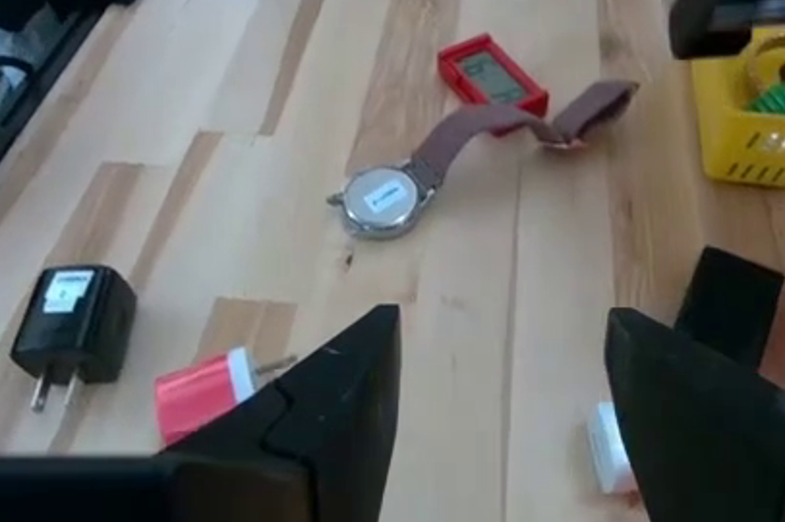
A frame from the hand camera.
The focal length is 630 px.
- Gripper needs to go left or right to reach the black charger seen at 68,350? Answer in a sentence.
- Aligning the TCP with the black charger seen at 68,350 requires a shift to the left.
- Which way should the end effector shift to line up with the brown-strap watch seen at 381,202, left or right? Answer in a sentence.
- From the hand's current position, the brown-strap watch seen at 381,202 is to the left.
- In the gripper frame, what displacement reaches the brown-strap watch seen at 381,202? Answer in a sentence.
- In the gripper's frame, the offset from the fingertips to the brown-strap watch seen at 381,202 is 42 mm to the left, 39 mm down and 187 mm forward.
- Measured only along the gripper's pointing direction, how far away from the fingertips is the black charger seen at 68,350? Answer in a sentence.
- In the gripper's forward direction, the gap from the tips to the black charger seen at 68,350 measures 106 mm.
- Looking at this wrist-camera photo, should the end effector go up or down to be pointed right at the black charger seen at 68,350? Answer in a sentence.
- In this camera frame, the fingers aim at the black charger seen at 68,350 once they move down.
